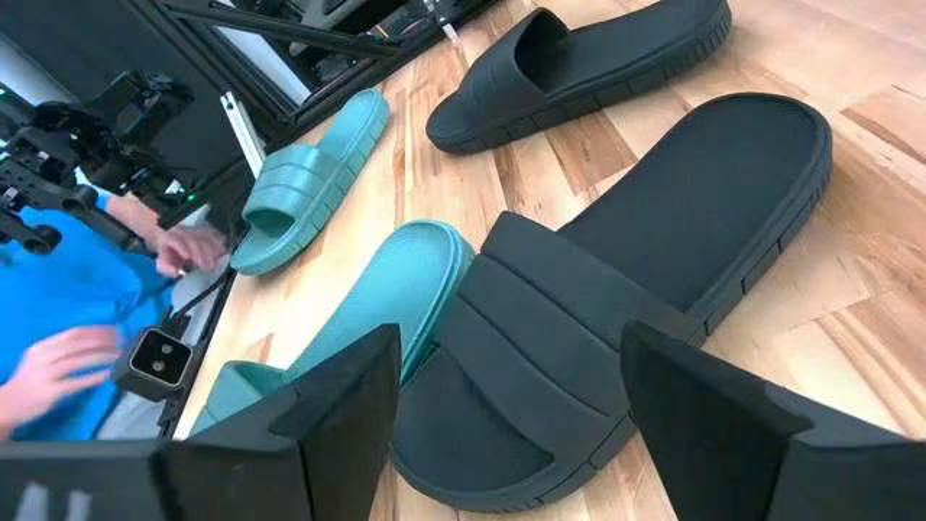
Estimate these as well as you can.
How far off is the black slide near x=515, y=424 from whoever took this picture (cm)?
17.0
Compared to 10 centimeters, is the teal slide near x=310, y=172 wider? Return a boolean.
False
